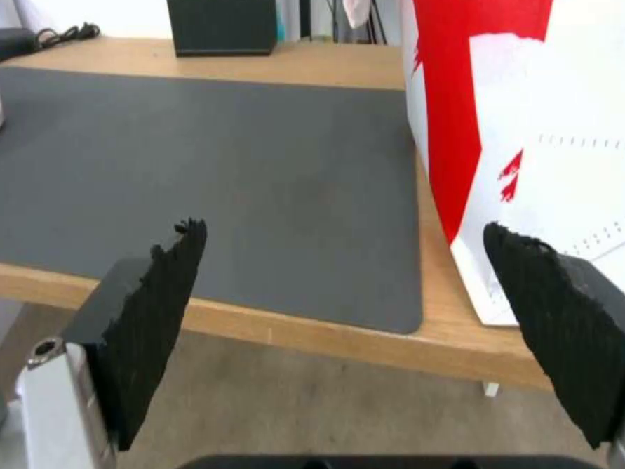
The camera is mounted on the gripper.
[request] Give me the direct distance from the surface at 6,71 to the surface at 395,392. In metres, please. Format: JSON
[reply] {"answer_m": 1.140}
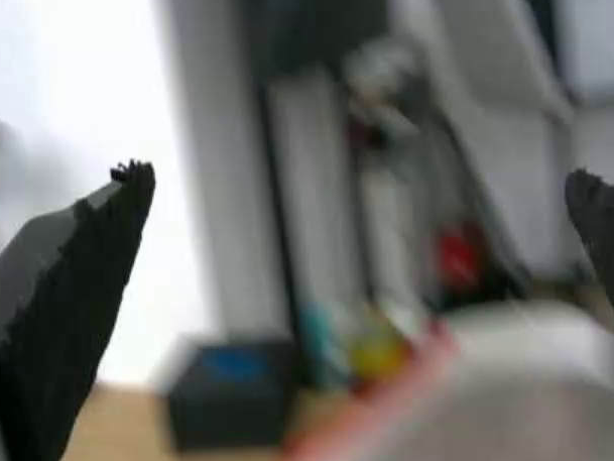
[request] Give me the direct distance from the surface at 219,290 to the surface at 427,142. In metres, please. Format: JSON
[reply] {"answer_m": 2.201}
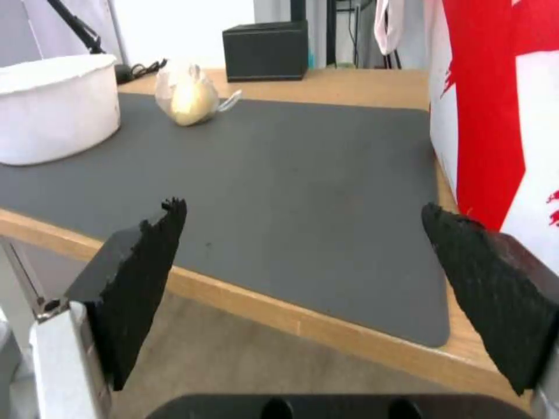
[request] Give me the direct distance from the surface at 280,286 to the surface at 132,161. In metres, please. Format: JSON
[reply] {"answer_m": 0.327}
